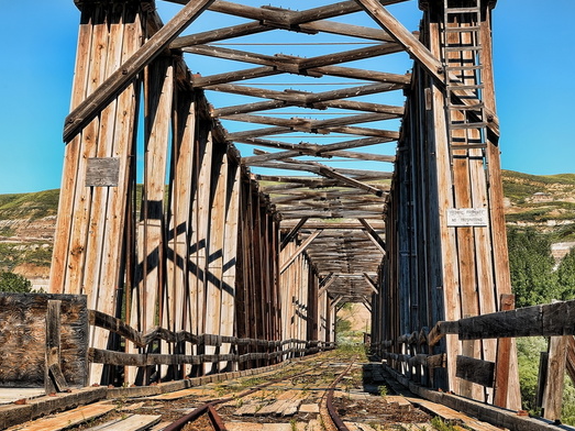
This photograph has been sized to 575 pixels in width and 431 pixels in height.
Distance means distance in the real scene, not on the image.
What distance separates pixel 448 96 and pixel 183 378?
222 inches

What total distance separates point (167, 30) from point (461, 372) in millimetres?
5501

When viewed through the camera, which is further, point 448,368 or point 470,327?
point 448,368

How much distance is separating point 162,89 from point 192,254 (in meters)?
3.79

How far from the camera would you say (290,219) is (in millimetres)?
24706

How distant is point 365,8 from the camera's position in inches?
384

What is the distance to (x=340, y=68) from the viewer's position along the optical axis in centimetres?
1219

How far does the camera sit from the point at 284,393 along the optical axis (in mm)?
9024

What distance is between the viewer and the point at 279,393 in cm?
894

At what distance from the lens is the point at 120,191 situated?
911 centimetres

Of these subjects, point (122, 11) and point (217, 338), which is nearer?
point (122, 11)

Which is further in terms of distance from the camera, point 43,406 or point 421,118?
point 421,118

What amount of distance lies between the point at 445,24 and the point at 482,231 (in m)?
2.56

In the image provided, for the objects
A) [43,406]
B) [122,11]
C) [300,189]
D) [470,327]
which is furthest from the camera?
[300,189]

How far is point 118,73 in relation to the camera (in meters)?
9.37

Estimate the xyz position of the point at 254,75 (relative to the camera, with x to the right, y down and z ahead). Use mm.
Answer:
(-531, -2255, 12393)

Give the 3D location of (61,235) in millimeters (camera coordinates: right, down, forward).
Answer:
(-2670, 240, 9054)

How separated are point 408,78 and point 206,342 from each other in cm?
547

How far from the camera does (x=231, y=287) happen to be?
16.1m

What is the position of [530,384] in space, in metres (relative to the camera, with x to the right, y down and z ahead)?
(5.51, 3.82, 17.54)

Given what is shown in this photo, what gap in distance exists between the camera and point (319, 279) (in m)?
39.3

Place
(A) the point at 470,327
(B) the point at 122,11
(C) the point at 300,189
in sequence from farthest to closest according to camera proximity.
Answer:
(C) the point at 300,189
(B) the point at 122,11
(A) the point at 470,327

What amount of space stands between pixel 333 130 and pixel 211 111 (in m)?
2.44
